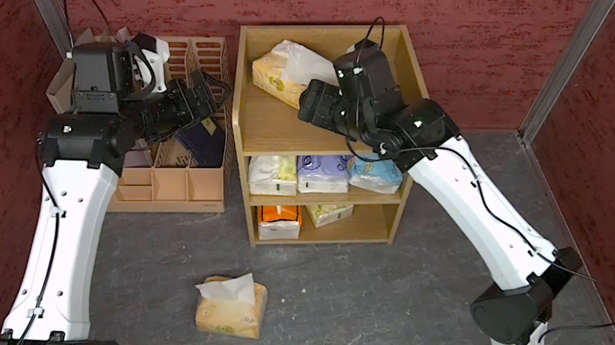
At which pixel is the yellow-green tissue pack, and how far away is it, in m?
(269, 174), 0.839 m
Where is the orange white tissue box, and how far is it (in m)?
(277, 223), 0.943 m
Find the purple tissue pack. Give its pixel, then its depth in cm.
(317, 174), 85.4 cm
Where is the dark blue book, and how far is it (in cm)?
(205, 149), 108.5 cm
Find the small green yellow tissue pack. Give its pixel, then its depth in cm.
(335, 212), 98.9 cm
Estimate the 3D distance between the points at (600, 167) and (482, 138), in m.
0.30
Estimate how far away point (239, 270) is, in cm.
96.4
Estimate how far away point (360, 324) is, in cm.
89.4
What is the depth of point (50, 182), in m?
0.46
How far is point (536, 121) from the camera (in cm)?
123.0
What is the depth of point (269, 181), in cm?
83.7
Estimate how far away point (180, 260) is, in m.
0.98
